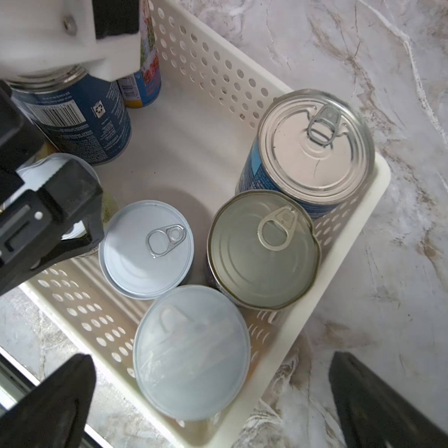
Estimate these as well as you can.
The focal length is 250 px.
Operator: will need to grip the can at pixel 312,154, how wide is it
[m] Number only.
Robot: 0.08
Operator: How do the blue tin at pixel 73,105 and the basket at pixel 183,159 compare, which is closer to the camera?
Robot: blue tin
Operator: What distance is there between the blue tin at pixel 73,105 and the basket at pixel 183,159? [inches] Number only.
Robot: 5
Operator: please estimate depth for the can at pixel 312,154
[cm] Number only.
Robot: 18
